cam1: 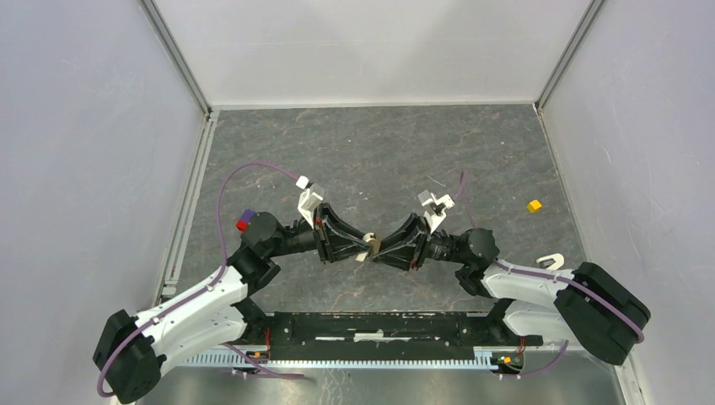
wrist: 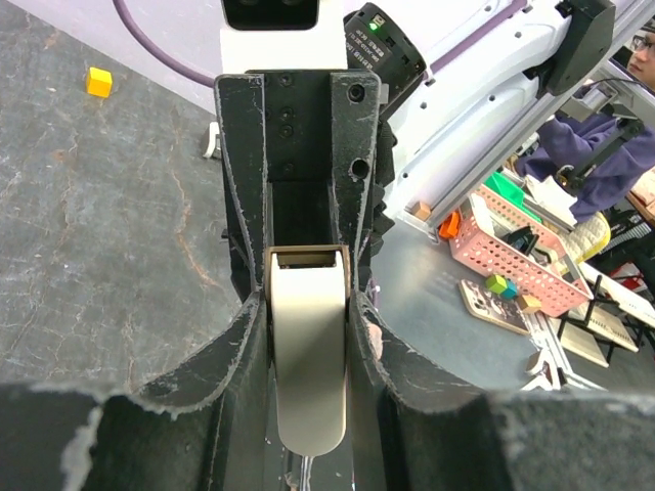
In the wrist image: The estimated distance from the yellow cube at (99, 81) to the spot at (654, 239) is 161.3 in.
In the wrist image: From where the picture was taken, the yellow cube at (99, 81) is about 22.1 in away.
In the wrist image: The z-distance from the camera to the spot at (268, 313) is 5.0 in.
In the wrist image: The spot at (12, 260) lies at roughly 14.5 in from the camera.
